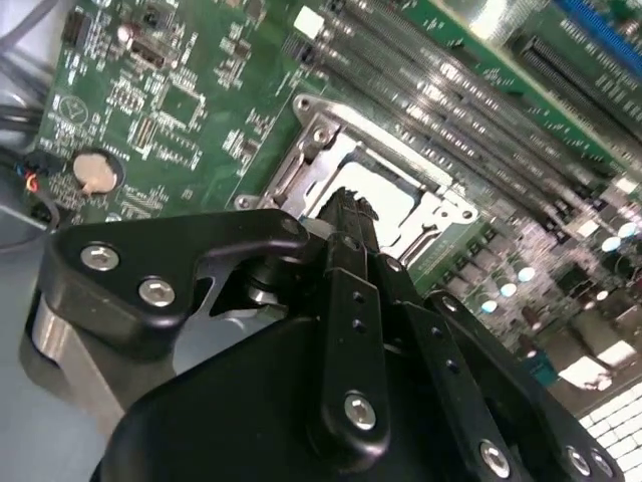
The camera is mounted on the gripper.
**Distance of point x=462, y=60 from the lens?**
15.1 cm from the camera.

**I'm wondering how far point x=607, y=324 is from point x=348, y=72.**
Around 18.4 cm.

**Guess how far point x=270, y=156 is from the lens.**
Point x=270, y=156 sits about 18.3 cm away.

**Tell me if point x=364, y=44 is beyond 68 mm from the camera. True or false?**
True.

